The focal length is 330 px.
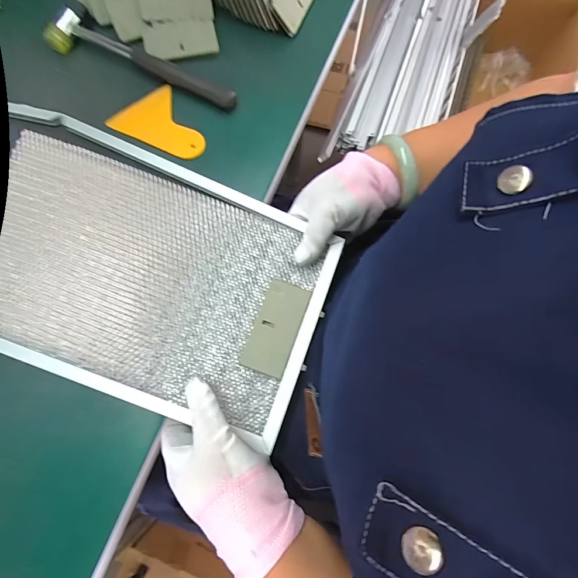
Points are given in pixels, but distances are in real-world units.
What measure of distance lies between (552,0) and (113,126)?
973 mm

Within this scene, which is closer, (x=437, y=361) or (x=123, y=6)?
(x=437, y=361)

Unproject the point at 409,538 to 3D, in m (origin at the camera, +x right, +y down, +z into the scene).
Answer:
(0.047, 0.097, 0.129)

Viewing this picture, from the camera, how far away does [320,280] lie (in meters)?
0.320

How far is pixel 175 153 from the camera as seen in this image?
1.193 ft

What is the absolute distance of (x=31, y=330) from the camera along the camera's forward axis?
11.83 inches

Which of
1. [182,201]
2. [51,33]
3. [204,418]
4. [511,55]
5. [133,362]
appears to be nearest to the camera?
[204,418]

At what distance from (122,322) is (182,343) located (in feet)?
0.196

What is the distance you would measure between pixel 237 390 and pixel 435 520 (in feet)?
0.635

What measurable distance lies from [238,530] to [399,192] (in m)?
0.297

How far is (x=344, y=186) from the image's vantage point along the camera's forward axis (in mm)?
291

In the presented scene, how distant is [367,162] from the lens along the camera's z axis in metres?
0.296

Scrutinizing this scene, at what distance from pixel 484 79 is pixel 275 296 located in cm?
96.3

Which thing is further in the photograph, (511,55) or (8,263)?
(511,55)

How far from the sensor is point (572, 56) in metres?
0.827

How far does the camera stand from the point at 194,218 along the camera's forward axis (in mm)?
328

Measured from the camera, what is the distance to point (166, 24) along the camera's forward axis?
39.9 centimetres

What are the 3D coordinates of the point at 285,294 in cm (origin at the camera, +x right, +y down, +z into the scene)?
(-0.3, 0.5, 31.4)

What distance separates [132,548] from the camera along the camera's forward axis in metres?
0.733

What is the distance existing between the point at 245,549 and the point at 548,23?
1155 millimetres

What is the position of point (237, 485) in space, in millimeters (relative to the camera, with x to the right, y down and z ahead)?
(-35, 133, 222)

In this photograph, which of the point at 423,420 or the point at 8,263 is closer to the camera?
the point at 423,420

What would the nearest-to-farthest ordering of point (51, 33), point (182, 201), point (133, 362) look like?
point (133, 362) < point (182, 201) < point (51, 33)
